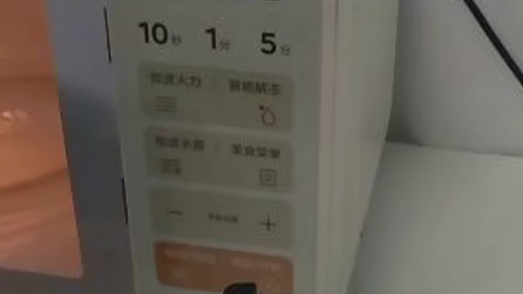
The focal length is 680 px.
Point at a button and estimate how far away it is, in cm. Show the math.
Location: (183, 213)
Opposite edges: (152, 208), (291, 226)
Size in the image = √((291 - 152)² + (226 - 208)²) = 140 px
Real size ≈ 5.7 cm
Depth = focal length × real size / size in the image = 680 × 5.7 / 140 = 27.7 cm
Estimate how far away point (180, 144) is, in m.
0.260
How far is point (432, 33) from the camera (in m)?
0.541
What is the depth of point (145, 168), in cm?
26.6
